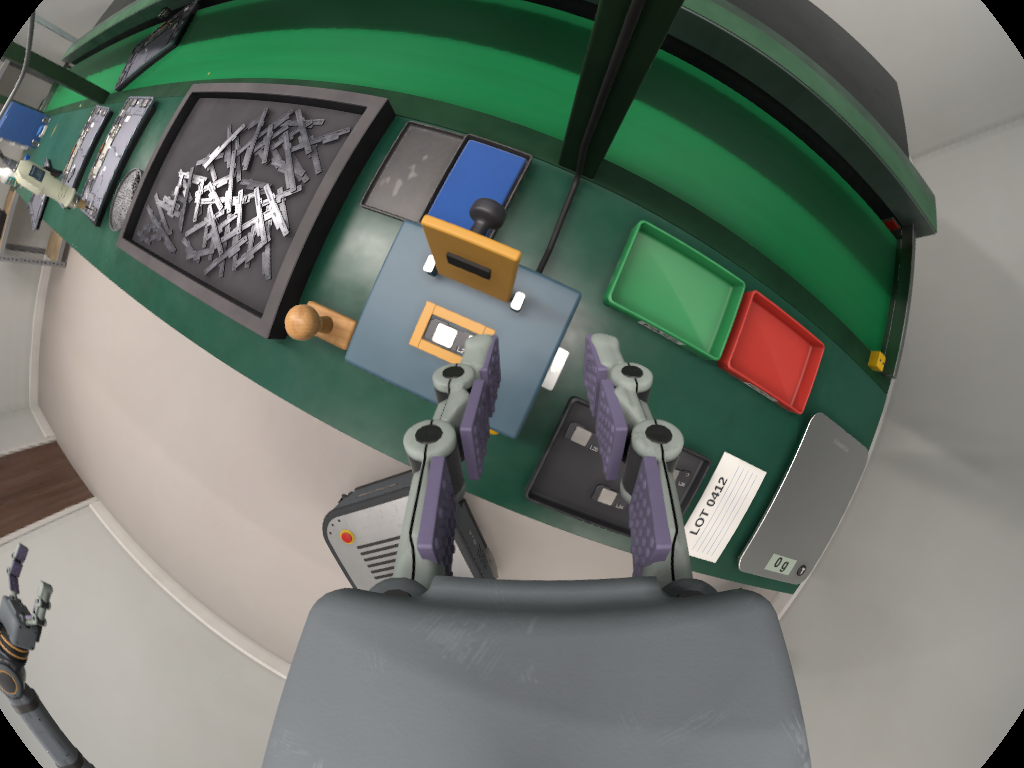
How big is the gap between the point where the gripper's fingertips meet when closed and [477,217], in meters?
0.115

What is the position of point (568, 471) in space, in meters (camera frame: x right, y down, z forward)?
(0.056, 0.086, 0.351)

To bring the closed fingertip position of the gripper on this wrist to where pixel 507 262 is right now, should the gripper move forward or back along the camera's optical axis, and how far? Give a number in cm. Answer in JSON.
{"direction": "forward", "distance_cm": 5.5}

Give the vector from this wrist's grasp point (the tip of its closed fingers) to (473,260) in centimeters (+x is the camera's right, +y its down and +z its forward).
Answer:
(-3.5, -7.4, 7.3)

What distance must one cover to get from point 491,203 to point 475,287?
0.082m

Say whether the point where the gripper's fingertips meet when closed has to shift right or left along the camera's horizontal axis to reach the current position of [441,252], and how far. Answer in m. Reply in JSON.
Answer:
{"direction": "left", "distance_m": 0.057}

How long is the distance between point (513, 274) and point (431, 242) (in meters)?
0.055

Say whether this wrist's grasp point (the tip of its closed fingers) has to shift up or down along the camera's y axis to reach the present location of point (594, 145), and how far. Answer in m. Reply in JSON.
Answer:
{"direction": "up", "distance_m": 0.203}

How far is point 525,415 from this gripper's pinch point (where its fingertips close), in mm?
151

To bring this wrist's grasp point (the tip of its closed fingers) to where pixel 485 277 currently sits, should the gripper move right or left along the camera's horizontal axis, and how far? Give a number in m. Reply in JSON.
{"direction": "left", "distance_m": 0.029}

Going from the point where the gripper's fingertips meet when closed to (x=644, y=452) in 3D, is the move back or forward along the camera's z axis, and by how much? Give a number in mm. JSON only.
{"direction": "back", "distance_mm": 50}

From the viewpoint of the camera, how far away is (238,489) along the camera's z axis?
115.5 centimetres

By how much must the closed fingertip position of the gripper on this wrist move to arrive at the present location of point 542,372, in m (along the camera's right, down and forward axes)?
(0.012, -0.008, 0.144)

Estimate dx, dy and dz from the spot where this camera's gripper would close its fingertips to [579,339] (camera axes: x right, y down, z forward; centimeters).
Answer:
(5.2, -4.1, 20.1)

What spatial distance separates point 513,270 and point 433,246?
56 mm

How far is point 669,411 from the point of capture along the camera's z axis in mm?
348

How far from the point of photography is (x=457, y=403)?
0.111m

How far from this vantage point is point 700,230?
329mm

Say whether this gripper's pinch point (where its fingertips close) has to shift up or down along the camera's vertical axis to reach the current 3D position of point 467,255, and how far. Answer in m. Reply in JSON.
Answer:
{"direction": "up", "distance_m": 0.075}

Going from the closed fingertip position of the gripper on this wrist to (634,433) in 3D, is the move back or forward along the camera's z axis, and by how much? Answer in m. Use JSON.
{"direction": "back", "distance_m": 0.045}
